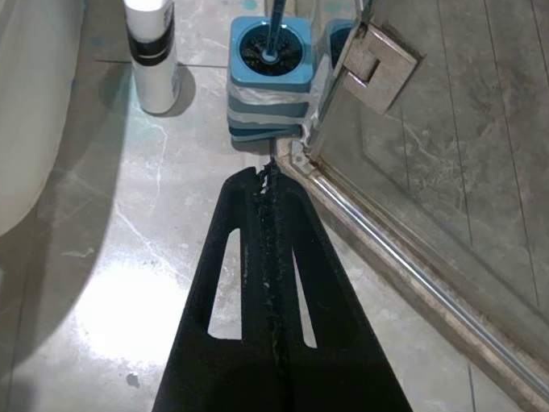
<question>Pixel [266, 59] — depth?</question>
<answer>0.628 m</answer>
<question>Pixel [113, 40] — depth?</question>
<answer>0.795 m</answer>
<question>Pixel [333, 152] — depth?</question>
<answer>0.652 m</answer>
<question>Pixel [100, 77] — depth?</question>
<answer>0.770 m</answer>
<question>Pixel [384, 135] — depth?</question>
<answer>0.559 m</answer>
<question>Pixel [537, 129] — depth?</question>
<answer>0.430 m</answer>
